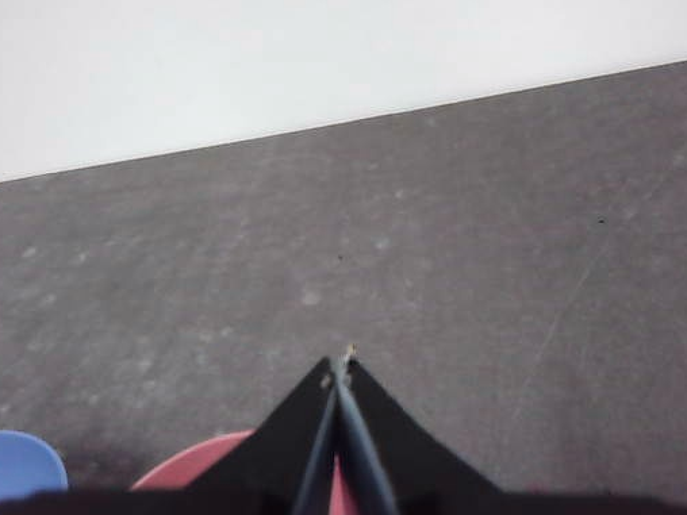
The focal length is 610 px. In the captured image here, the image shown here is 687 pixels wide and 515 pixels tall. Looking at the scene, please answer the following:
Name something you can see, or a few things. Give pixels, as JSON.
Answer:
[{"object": "red bowl", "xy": [198, 467]}]

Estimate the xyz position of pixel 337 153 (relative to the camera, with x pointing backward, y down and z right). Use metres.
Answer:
(-0.721, -0.124, -0.007)

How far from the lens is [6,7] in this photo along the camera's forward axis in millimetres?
713

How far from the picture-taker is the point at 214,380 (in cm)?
46.5

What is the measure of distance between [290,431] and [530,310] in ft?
1.273

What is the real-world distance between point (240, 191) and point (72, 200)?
23.3 centimetres

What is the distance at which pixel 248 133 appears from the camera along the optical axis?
2.626 ft

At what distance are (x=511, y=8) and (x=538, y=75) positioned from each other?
9.0 cm

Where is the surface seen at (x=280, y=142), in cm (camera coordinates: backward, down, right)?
(-77.8, -14.7, -8.1)

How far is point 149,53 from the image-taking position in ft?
2.427

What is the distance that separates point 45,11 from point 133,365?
47.1 cm

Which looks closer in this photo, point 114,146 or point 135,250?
point 135,250

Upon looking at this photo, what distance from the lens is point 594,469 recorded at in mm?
348

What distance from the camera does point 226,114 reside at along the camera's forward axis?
78.5 centimetres

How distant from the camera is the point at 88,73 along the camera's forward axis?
2.489 ft

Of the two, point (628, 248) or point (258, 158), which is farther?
point (258, 158)

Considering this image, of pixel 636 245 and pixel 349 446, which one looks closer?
pixel 349 446

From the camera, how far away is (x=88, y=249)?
66.1 cm
